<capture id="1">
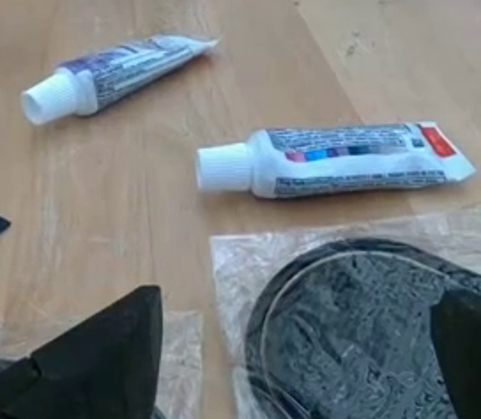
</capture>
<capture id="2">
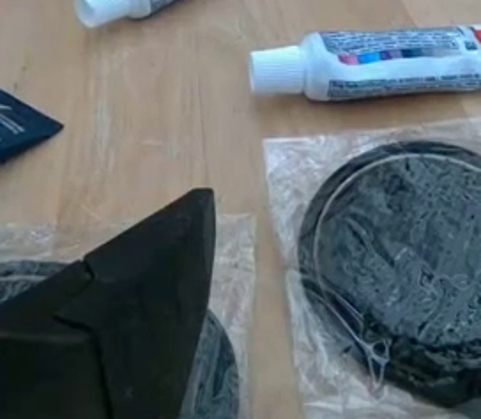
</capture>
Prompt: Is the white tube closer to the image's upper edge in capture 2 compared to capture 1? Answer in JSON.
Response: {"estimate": "yes"}

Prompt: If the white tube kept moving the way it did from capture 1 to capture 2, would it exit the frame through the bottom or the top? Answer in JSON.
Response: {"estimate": "the top"}

